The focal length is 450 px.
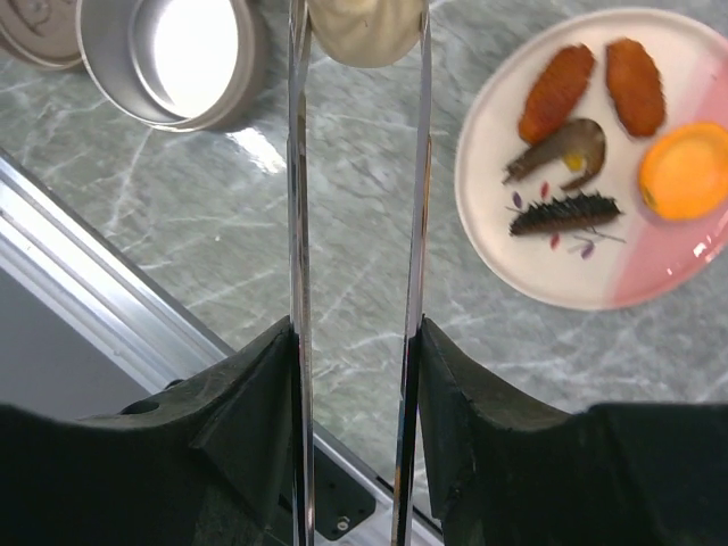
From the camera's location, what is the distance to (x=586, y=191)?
0.325 metres

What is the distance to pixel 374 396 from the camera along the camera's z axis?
40.7cm

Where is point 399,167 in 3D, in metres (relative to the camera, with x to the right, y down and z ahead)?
(0.021, -0.079, 0.345)

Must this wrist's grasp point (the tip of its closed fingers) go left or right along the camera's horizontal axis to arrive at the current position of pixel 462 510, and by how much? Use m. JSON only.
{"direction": "right", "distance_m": 0.020}

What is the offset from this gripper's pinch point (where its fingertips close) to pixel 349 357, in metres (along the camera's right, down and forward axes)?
(-0.015, 0.059, 0.249)

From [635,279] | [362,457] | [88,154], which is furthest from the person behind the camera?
[362,457]

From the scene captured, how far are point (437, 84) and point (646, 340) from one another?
265mm

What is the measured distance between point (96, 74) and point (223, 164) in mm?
102

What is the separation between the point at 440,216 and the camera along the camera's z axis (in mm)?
353

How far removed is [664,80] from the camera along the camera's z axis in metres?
0.300

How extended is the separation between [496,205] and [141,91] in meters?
0.287

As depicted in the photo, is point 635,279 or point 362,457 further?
point 362,457

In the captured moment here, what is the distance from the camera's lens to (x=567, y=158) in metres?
0.316

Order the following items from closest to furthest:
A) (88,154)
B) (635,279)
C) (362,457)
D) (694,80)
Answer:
(694,80), (635,279), (88,154), (362,457)

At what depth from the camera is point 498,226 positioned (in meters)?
0.342

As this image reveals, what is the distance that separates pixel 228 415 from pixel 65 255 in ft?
1.354

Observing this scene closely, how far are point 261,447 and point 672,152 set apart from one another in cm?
31.5

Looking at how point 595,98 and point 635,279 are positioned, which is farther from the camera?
point 635,279

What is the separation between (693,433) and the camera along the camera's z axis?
1.26 inches

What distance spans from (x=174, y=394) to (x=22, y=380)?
1.603ft

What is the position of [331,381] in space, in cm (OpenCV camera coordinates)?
(-3.7, 10.1, 40.8)

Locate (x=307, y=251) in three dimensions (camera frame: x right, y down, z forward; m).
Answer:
(-0.054, -0.015, 0.373)

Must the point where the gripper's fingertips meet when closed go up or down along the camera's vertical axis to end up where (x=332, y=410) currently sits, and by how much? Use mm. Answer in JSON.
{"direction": "down", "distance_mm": 111}

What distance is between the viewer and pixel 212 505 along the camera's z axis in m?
0.070

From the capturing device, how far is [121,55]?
1.078 feet

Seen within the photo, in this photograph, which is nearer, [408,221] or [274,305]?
[408,221]

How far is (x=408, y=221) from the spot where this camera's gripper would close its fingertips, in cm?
21.8
